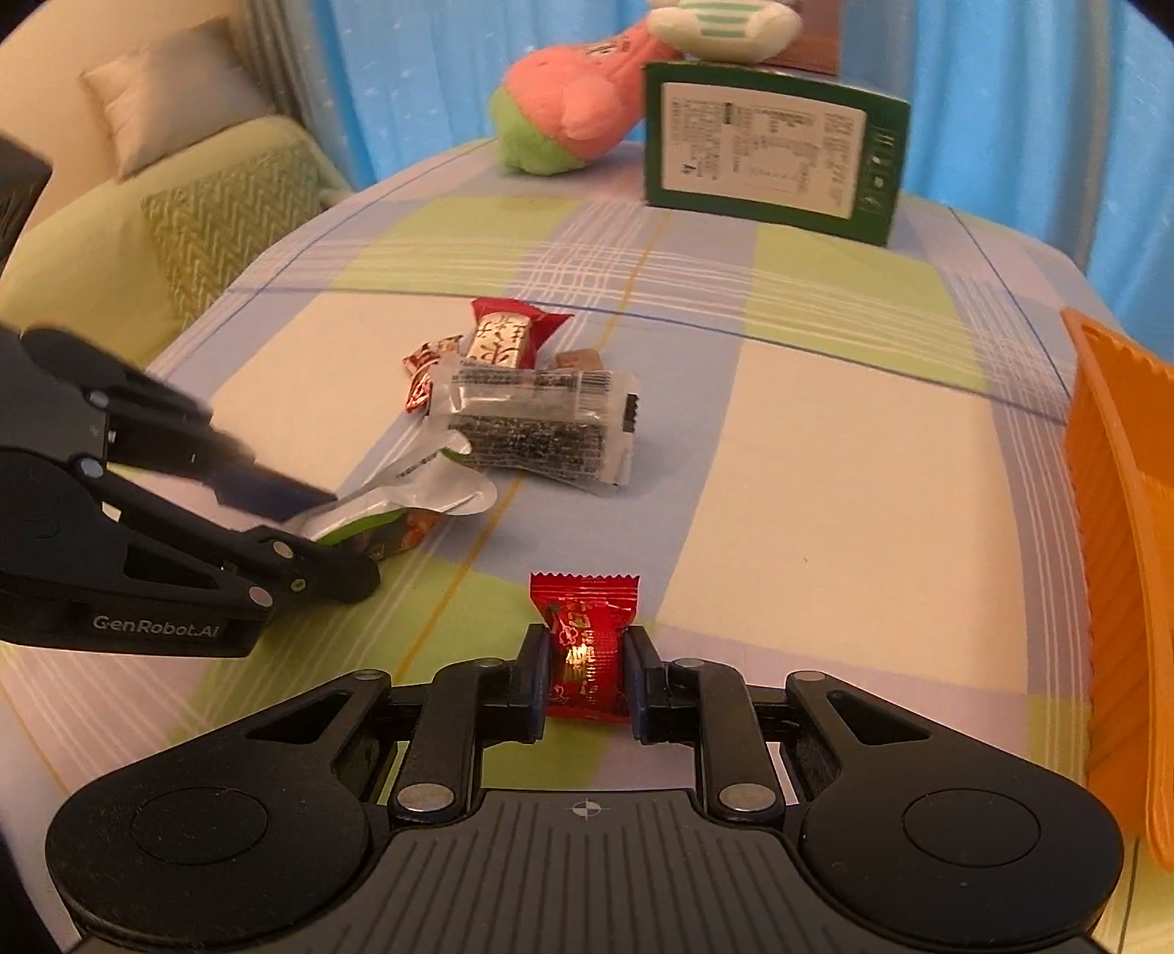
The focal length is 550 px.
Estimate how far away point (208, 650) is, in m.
0.104
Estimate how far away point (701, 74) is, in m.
0.309
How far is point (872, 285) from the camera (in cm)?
31.8
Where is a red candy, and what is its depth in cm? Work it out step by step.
Pixel: (585, 610)
Endpoints: (581, 718), (584, 576)
Apparent size = √((584 − 581)² + (718 − 576)²) = 142 px
Actual size ≈ 3.9 cm
Depth = focal length × actual size ÷ apparent size = 550 × 3.9 ÷ 142 = 15.1 cm
